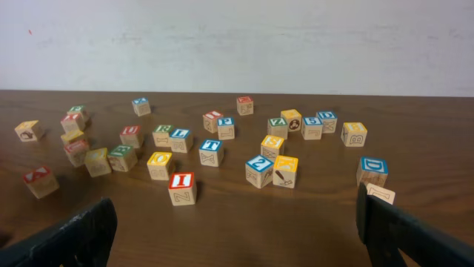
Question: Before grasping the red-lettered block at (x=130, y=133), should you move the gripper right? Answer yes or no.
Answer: No

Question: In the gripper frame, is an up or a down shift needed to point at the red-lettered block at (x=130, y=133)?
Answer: Down

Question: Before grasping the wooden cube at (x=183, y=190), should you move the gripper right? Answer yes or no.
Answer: No

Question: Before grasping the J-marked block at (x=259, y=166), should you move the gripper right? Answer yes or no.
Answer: Yes

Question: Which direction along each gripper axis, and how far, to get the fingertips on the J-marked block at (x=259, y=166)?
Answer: Right 0.03 meters, then down 0.10 meters, then forward 0.20 meters

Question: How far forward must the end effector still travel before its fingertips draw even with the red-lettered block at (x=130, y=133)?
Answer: 0.30 meters

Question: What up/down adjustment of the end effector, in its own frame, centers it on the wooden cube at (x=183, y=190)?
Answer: Down 0.12 meters

